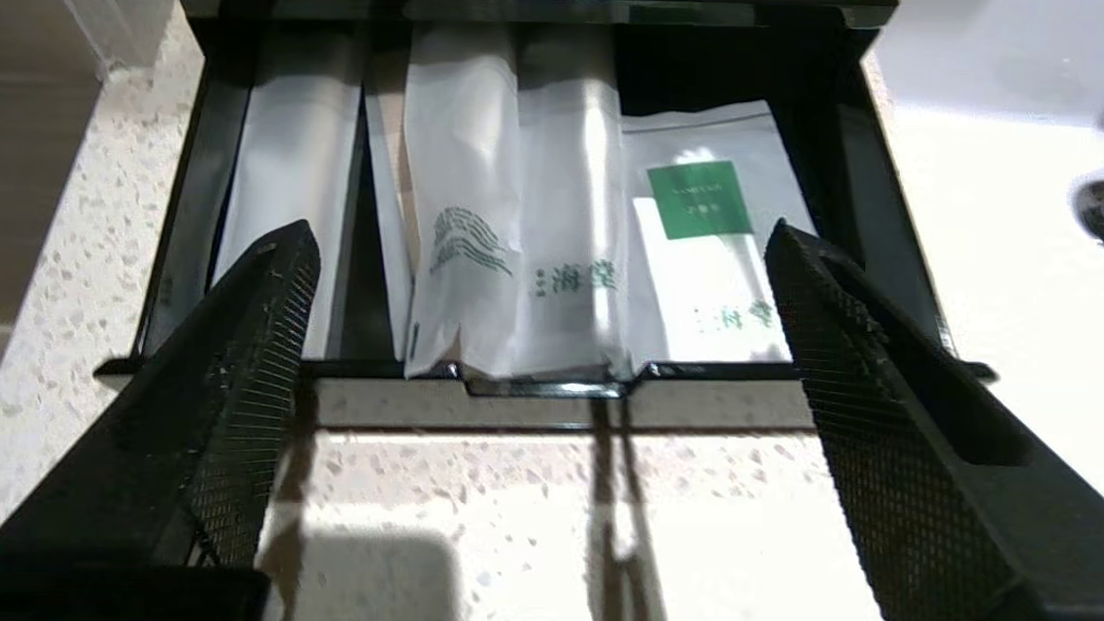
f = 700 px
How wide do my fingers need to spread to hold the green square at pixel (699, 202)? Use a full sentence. In reality, the green square at pixel (699, 202) is 27 mm wide.
